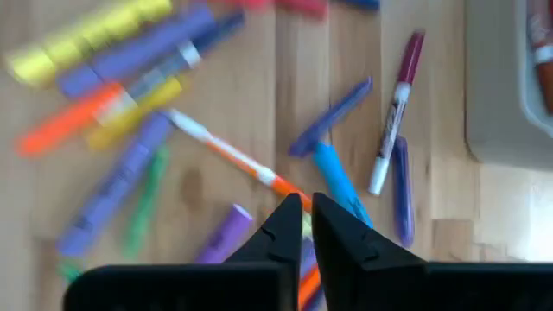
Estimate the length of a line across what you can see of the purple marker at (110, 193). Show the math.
Real size ≈ 11.5 cm
Endpoints: (66, 255), (167, 116)
Apparent size = √((167 − 66)² + (255 − 116)²) = 172 px
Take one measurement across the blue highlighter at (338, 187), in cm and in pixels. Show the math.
Real size ≈ 1.6 cm
Endpoints: (331, 192), (350, 182)
Apparent size = √((350 − 331)² + (192 − 182)²) = 21 px
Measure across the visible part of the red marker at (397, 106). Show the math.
Real size ≈ 13.6 cm
Endpoints: (373, 194), (419, 31)
Apparent size = √((419 − 373)² + (194 − 31)²) = 169 px
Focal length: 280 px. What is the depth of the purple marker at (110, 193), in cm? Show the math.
Distance = focal length × real size / apparent size = 280 × 11.5 / 172 = 18.7 cm
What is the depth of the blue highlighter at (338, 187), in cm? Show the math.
Distance = focal length × real size / apparent size = 280 × 1.6 / 21 = 21.3 cm
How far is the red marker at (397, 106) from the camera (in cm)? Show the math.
Distance = focal length × real size / apparent size = 280 × 13.6 / 169 = 22.5 cm
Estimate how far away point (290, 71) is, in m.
0.220
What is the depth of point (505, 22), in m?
0.191
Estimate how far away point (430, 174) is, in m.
0.230
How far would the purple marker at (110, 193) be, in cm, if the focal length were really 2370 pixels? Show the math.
Distance = focal length × real size / apparent size = 2370 × 11.5 / 172 = 158.5 cm
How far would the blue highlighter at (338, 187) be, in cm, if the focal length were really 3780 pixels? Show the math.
Distance = focal length × real size / apparent size = 3780 × 1.6 / 21 = 288.0 cm
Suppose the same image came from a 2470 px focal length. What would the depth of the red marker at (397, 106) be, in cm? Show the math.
Distance = focal length × real size / apparent size = 2470 × 13.6 / 169 = 198.8 cm
